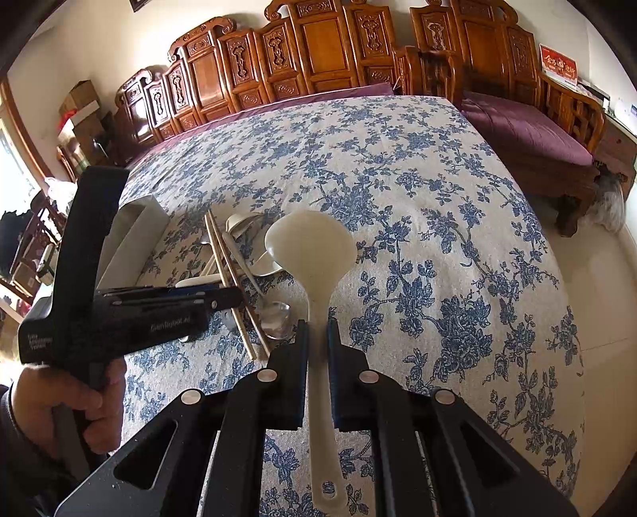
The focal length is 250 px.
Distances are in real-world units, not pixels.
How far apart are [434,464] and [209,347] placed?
20.3 cm

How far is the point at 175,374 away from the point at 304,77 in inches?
52.04

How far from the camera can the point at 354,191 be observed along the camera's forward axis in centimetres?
28.1

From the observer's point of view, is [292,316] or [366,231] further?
[366,231]

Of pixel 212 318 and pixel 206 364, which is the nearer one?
pixel 206 364

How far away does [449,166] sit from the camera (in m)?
0.277

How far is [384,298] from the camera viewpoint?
0.635 ft

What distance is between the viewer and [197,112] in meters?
1.176

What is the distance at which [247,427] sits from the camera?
0.182 feet

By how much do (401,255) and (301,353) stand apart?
15.2cm

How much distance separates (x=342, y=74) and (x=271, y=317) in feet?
4.063

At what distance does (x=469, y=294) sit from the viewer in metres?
0.175

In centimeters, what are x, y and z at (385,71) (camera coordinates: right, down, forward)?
(33.0, -94.7, 85.9)

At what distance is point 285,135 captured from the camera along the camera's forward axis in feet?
1.434

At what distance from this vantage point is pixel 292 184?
319 millimetres

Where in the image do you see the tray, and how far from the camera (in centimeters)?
(131, 239), 27.2 centimeters

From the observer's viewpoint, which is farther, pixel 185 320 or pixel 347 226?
pixel 347 226

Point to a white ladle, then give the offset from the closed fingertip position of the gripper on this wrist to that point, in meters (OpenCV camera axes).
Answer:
(311, 247), offset (-0.005, -0.049, 0.019)

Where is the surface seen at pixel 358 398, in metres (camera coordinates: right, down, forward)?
(0.014, 0.044, 0.073)
